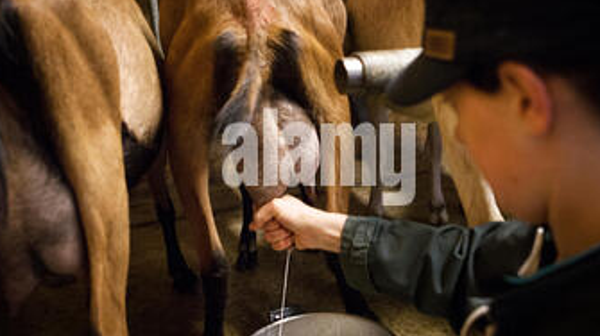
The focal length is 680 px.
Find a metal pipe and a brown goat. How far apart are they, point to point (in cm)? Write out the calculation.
Metal pipe: at (378, 77), depth ≈ 94.0 cm
Brown goat: at (242, 70), depth ≈ 102.7 cm
Difference across the image ≈ 19.9 cm
Depth difference = 102.7 - 94.0 = 8.7 cm
Straight-line distance = sqrt(difference across the image^2 + depth difference^2) = sqrt(19.9^2 + 8.7^2) = 21.7 cm
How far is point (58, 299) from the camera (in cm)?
147.0
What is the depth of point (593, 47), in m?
0.586
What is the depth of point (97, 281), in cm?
90.9
